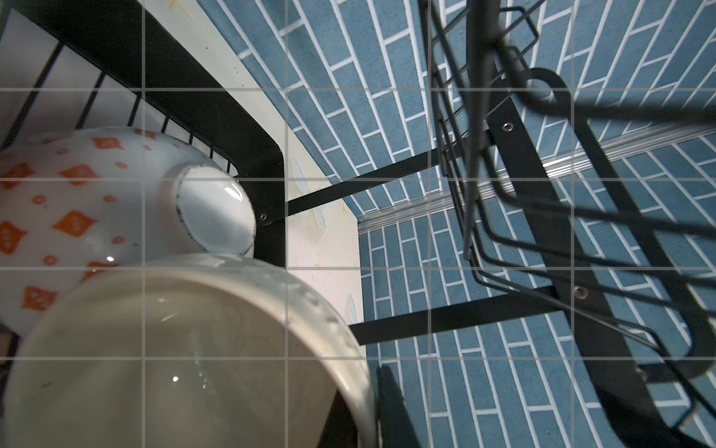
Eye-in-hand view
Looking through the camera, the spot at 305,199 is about 7.7 inches away.
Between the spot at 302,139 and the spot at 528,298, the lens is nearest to the spot at 528,298.
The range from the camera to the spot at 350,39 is 13.4 inches.
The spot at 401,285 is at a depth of 23.3 inches.
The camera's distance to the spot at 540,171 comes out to 5.5 inches.
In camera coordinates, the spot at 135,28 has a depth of 5.3 inches.
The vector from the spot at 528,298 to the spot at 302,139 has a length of 17.2 inches.
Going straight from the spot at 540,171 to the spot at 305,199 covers 6.1 inches.
